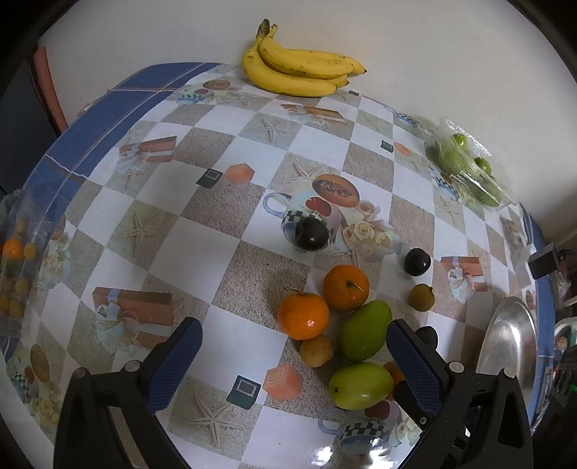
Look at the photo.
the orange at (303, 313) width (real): 0.04 m
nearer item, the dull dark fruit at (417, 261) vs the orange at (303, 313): the orange
